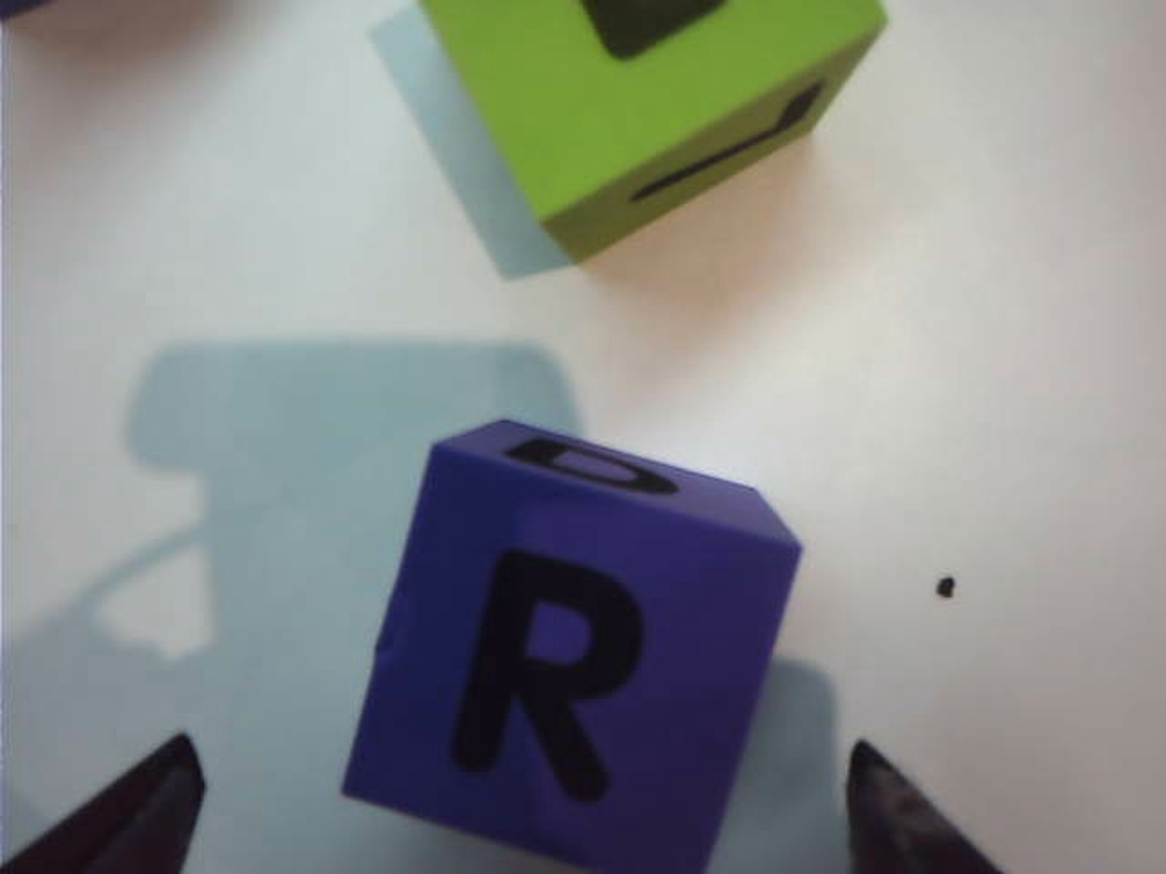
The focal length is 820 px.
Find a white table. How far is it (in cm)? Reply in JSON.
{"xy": [1019, 365], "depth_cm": 15.4}
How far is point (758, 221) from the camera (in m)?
0.156
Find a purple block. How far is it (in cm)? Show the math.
Location: (574, 645)
Opposite edges: (391, 600), (757, 704)
Span in the image = sqrt((757 - 391)^2 + (704 - 600)^2) = 380 px
Physical span: about 5.2 cm
Depth = focal length * physical span / span in the image = 820 * 5.2 / 380 = 11.2 cm
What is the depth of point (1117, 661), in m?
0.158
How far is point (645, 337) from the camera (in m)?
0.159
